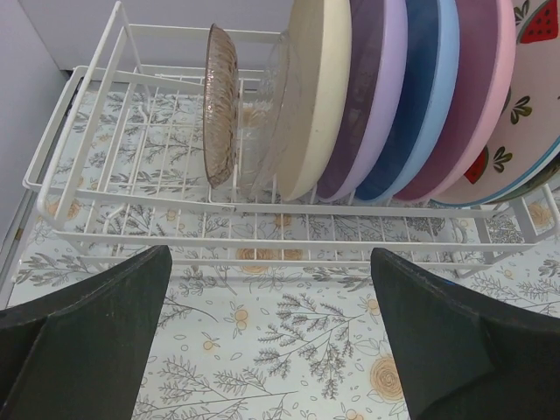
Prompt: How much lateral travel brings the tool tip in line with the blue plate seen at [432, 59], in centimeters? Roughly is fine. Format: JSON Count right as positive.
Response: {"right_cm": 10}

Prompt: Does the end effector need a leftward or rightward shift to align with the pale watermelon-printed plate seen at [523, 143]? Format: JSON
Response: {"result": "right"}

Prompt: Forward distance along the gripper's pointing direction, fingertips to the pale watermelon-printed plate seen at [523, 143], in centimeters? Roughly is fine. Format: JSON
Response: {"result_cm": 12}

